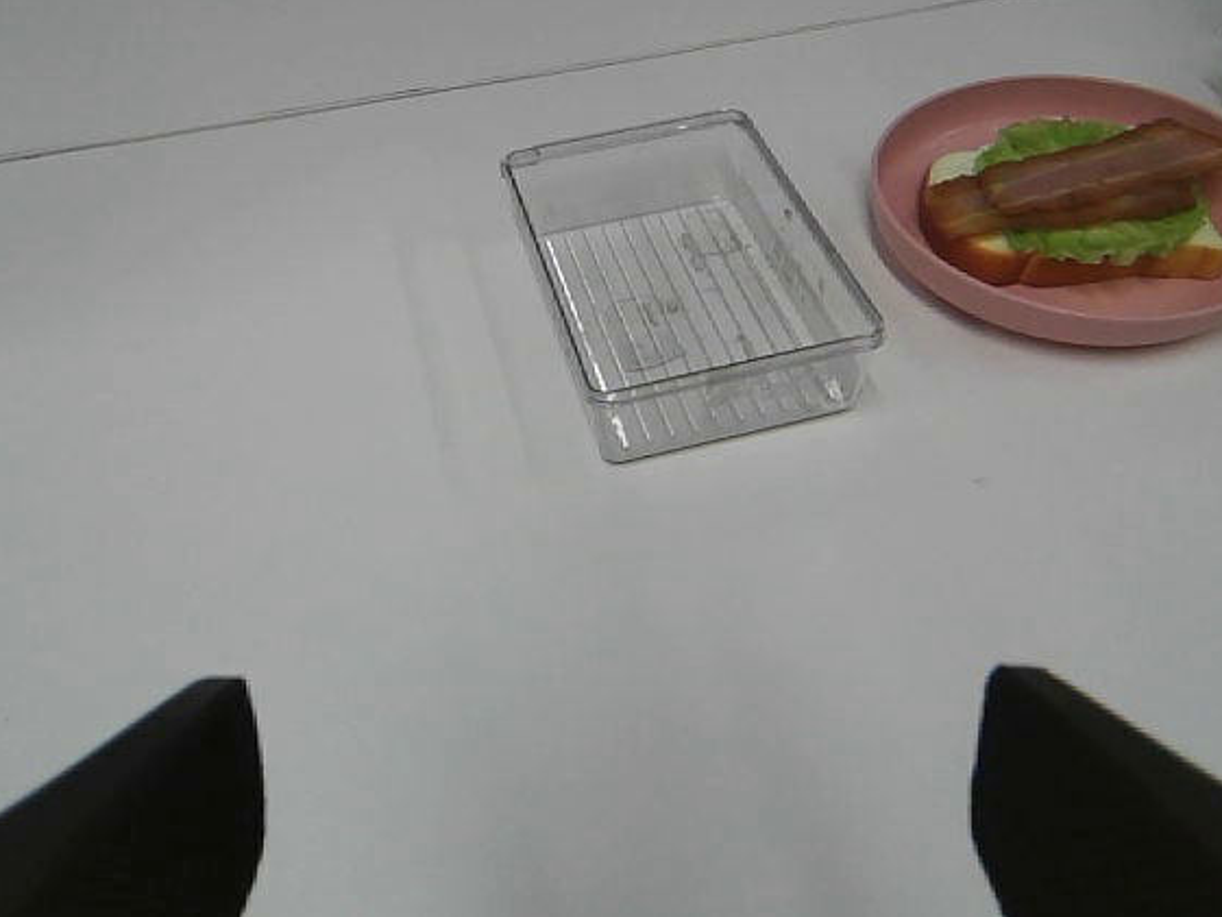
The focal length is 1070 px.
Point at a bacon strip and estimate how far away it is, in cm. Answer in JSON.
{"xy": [1164, 151], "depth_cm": 54.4}
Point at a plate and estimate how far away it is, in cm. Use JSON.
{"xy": [1133, 310], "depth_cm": 52.5}
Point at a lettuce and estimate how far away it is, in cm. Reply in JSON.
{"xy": [1120, 240], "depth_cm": 52.7}
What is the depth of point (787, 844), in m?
0.362
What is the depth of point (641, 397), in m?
0.451
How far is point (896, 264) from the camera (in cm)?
56.4
